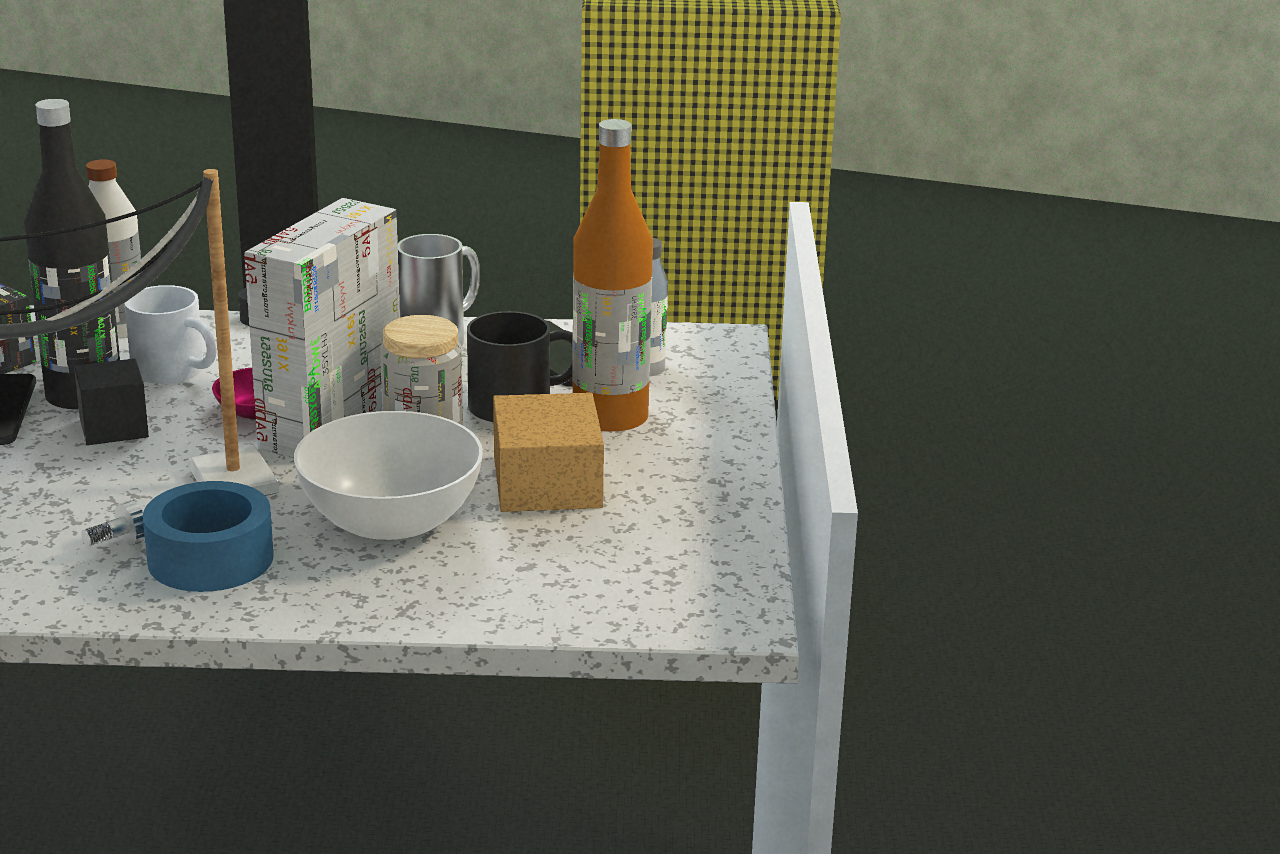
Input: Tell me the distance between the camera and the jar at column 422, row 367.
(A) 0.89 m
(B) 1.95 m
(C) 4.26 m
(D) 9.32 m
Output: B
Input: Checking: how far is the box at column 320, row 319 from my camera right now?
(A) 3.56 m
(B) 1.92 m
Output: B
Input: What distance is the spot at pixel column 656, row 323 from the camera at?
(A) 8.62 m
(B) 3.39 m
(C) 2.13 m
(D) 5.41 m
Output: C
